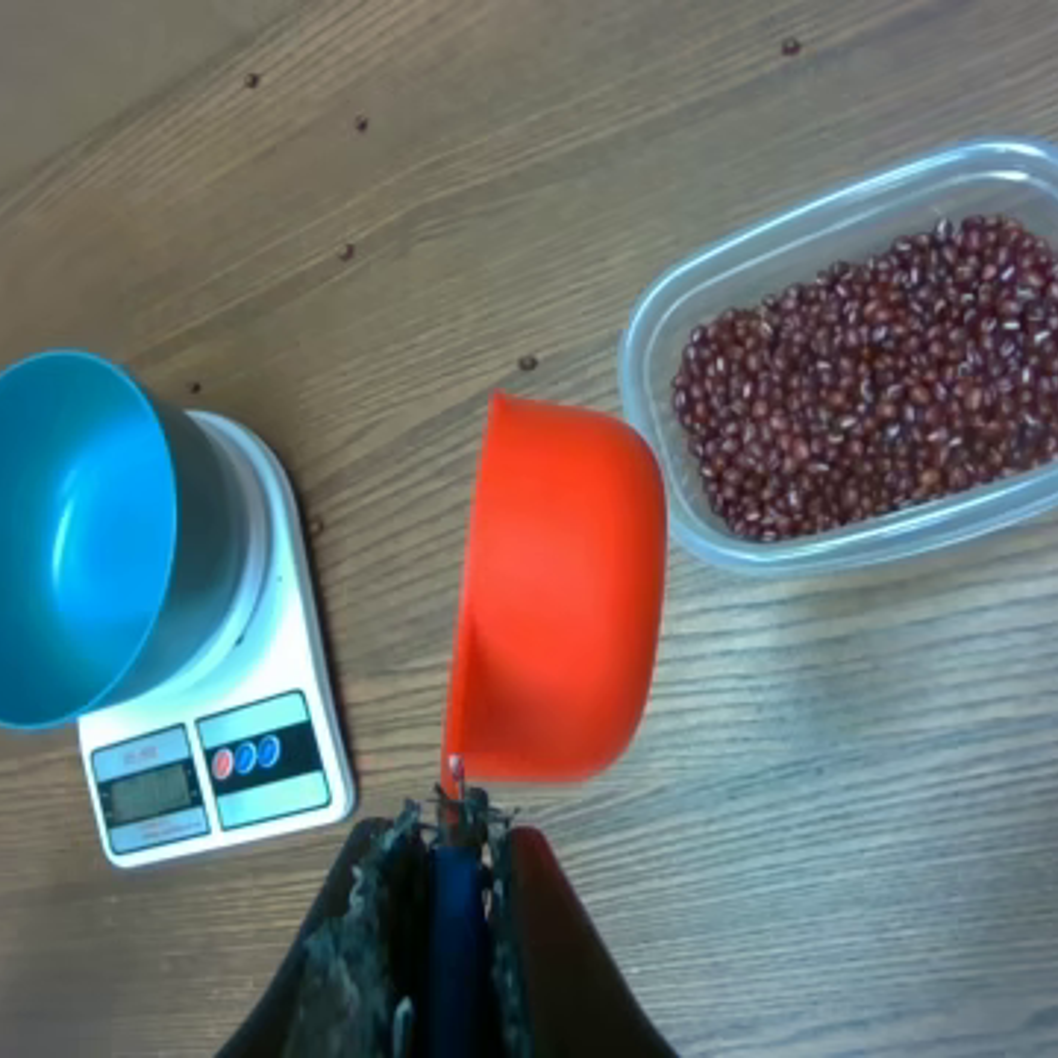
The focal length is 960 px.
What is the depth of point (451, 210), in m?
0.466
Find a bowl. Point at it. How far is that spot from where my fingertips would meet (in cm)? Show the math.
Where the fingertips would meet: pixel (478, 875), depth ≈ 9.5 cm
Bowl: pixel (1021, 177), depth ≈ 29.5 cm
Forward = object depth - fingertip depth = 29.5 - 9.5 = 20.0 cm
Right of the fingertips ≈ 16.9 cm
Down from the fingertips ≈ -14.3 cm
Straight-line distance = √(forward² + right² + down²) = √(20.0² + 16.9² + (-14.3)²) = 29.8 cm
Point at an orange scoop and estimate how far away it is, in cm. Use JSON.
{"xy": [556, 718], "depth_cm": 11.0}
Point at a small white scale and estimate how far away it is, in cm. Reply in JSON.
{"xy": [216, 765], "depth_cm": 46.0}
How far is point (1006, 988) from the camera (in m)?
0.321
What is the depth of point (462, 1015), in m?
0.074
